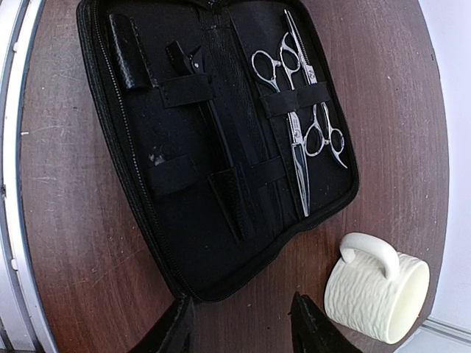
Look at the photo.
If this photo were rotated 180 degrees, would the strapped-in scissors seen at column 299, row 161 end up to the left or right of the ribbed cream mug? -> right
To centre the ribbed cream mug by extending the frame, which side should I extend, right or left? -> right
Would you agree or disagree with calling it a mistake to say the strapped-in scissors is right of the gripper from the camera's view? -> disagree
